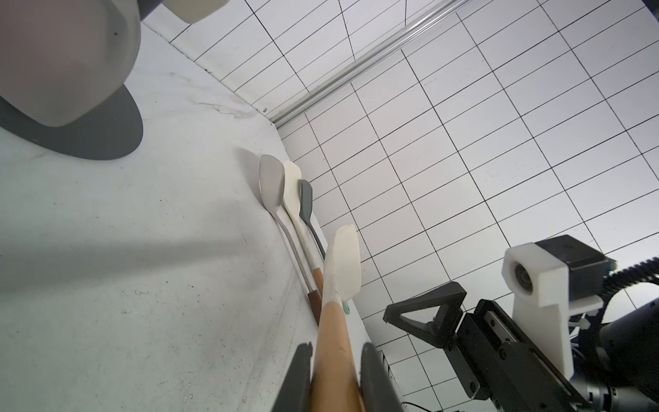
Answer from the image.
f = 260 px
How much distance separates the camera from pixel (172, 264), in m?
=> about 0.23 m
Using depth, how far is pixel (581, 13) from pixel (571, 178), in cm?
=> about 38 cm
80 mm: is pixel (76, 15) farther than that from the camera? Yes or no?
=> yes
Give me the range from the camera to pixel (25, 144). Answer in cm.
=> about 17 cm
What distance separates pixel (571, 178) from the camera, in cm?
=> about 61 cm
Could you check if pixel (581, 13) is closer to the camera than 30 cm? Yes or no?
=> no
